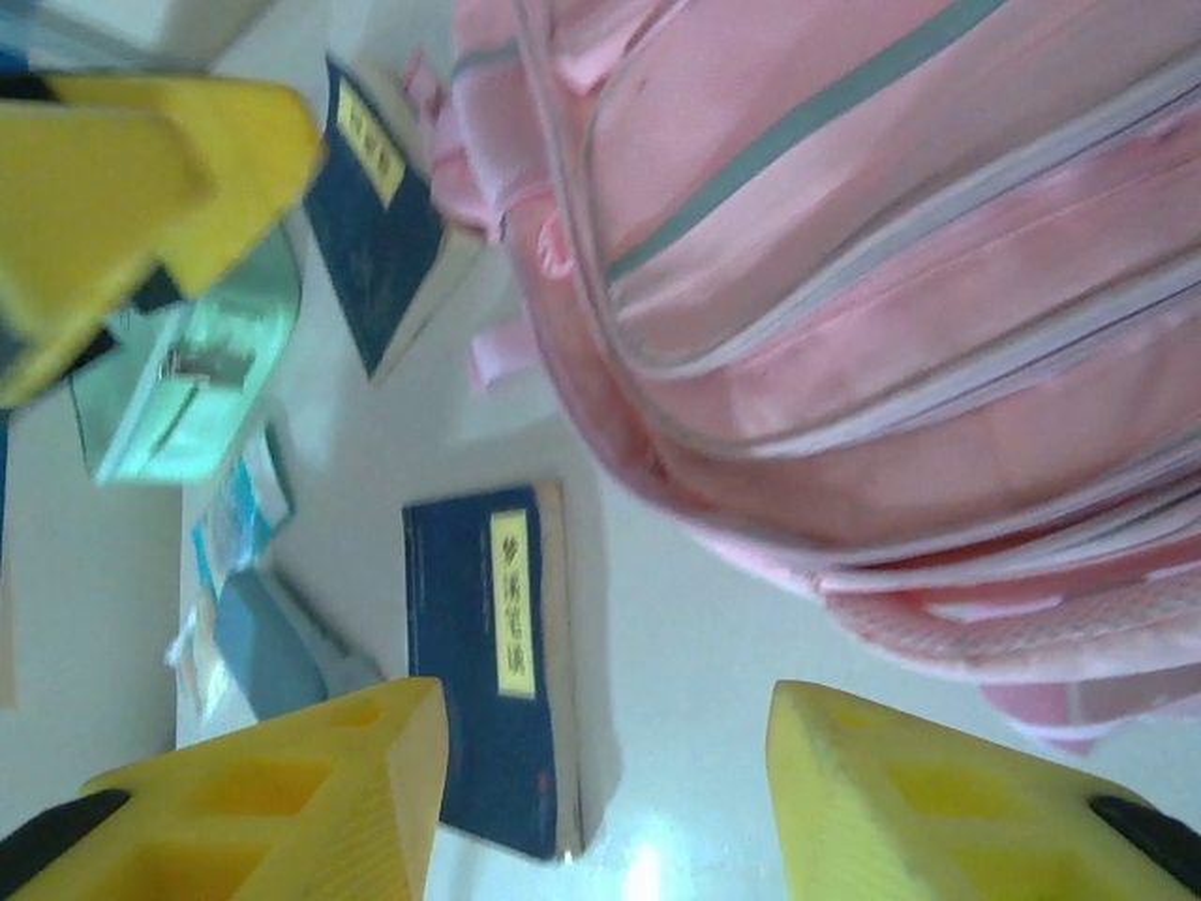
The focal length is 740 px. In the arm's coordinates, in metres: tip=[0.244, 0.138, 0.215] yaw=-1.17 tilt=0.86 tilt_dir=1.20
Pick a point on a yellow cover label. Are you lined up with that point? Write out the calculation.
Yellow cover label: pixel (511, 534)
Where the gripper would land if lowered straight down: (934, 614)
Gap right in the picture ≈ -0.224 m
Gap up in the picture ≈ 0.018 m
Picture right, in the arm's axes = (cos(yaw), sin(yaw)) = (cos(-1.17), sin(-1.17)) = (0.390, -0.921)
Picture up, in the arm's axes = (-sin(yaw), cos(yaw)) = (0.921, 0.390)
Move = gap right * picture right + gap up * picture up = -0.224 * (0.390, -0.921) + 0.018 * (0.921, 0.390) = (-0.071, 0.213) m
Goal = tip + move = (0.244, 0.138) + (-0.071, 0.213) = (0.173, 0.351) m
Distance to move = sqrt((-0.071)^2 + 0.213^2) = 0.225 m
Lined up (within 0.02 m)? 0.225 >= 0.02, so no
